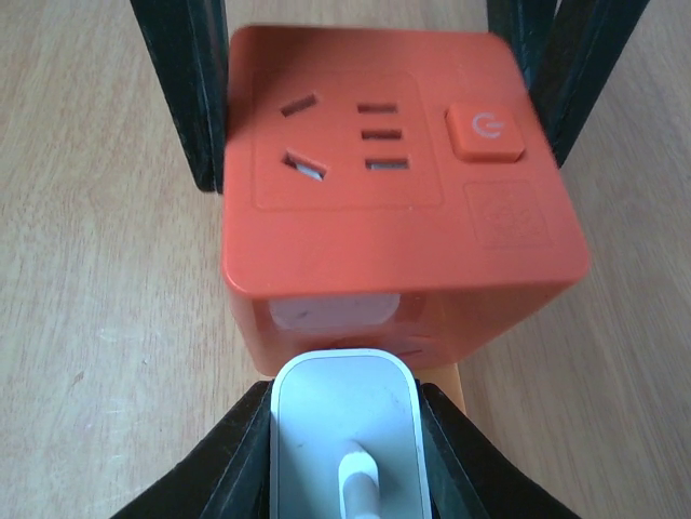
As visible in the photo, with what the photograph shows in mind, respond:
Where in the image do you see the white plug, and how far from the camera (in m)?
(346, 427), 0.076 m

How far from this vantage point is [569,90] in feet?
0.246

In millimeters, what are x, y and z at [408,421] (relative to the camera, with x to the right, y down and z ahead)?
(12, 30, 77)

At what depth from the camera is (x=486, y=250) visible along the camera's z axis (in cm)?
6.6

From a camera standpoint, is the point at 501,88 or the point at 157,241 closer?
the point at 501,88

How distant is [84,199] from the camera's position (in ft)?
0.582

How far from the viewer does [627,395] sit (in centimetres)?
15.4

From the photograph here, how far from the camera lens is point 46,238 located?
6.65 inches

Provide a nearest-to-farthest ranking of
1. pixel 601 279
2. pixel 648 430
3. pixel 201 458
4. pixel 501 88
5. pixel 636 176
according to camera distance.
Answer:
pixel 201 458
pixel 501 88
pixel 648 430
pixel 601 279
pixel 636 176

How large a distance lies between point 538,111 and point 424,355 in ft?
0.202

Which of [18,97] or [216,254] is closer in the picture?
[216,254]

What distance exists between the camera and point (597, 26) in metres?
0.069

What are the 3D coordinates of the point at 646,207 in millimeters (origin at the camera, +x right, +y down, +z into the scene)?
(137, -22, 190)

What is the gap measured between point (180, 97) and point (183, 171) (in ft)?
0.424

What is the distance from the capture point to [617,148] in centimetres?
20.4

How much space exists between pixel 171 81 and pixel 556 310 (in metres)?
0.158

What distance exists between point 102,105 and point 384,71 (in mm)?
174

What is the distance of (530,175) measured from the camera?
0.243 ft
